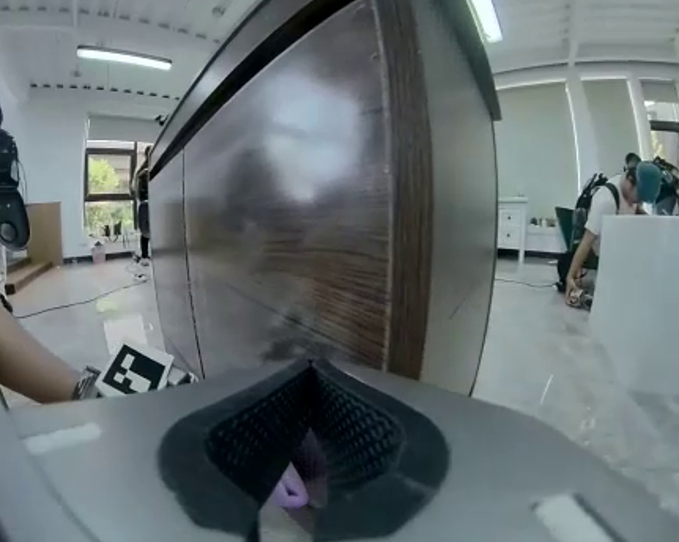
The camera sees the spot at column 109, row 158 at a depth of 2.8 meters.
The distance between the lens and the spot at column 169, row 100 is 3.1 meters.
The distance from the camera to the spot at column 191, row 118 comes out to 0.3 meters.
